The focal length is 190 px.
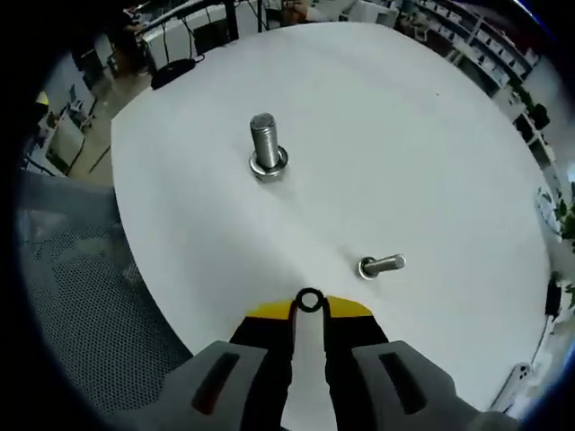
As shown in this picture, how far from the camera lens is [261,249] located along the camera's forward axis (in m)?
0.163

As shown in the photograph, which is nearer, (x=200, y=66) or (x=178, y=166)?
(x=178, y=166)

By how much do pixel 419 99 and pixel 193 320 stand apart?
1.569ft

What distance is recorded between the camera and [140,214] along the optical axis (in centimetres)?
16.6

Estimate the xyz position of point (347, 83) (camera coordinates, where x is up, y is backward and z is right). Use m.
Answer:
(0.222, -0.255, 0.077)

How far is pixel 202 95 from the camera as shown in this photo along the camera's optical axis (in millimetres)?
235

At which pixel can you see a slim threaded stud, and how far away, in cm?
(383, 264), 11.8 cm

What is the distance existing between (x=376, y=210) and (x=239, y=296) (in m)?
0.153

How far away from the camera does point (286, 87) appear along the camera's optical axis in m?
0.241

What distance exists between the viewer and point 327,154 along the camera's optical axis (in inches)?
7.85

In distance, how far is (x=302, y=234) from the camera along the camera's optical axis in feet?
0.555

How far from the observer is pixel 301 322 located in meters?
0.143

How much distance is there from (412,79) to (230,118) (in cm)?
40.5

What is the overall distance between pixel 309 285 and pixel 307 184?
95 mm

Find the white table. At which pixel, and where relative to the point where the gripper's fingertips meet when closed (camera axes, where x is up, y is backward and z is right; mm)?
[422,135], offset (177, -99, 172)

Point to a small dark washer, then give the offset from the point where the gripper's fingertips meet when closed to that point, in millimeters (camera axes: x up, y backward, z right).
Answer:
(309,300), offset (-5, 2, -5)

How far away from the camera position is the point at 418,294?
0.503ft

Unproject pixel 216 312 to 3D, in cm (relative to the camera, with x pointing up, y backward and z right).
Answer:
(-8.6, -14.1, -7.6)

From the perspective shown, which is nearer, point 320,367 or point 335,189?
point 320,367

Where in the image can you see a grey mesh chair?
(72, 296)

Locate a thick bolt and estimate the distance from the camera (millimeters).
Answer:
(264,142), 141 millimeters

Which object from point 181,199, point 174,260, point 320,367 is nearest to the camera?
point 320,367
